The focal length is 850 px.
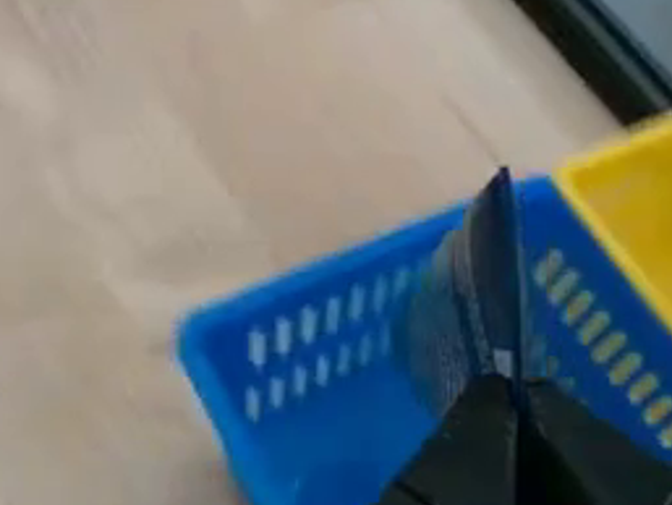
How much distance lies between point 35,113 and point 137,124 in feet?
0.099

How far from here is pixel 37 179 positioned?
26.1cm

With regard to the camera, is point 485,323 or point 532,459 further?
point 485,323

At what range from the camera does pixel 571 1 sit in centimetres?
33.5

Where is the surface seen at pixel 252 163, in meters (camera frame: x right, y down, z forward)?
(-0.026, -0.029, 0.281)

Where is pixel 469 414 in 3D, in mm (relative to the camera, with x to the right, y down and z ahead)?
(15, 18, 90)

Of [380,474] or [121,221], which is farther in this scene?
[121,221]

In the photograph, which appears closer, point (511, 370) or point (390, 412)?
point (511, 370)

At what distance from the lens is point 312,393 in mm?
231

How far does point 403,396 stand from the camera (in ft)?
0.796

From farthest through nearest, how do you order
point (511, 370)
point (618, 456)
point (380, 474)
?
point (380, 474) → point (511, 370) → point (618, 456)

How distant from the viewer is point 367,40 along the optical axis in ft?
1.059

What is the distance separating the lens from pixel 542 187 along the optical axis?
0.729ft

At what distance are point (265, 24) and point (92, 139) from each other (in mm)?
82

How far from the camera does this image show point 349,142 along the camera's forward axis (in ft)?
0.964

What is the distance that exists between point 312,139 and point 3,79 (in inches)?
3.87

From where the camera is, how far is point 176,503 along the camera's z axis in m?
0.217

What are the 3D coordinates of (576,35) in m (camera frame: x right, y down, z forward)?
(0.098, -0.087, 0.333)

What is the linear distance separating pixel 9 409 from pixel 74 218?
6.0cm

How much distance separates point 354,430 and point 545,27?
0.649 feet

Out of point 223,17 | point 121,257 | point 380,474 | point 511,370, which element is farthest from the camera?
point 223,17

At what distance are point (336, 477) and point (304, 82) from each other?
0.473 feet

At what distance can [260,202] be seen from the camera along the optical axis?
0.273 meters
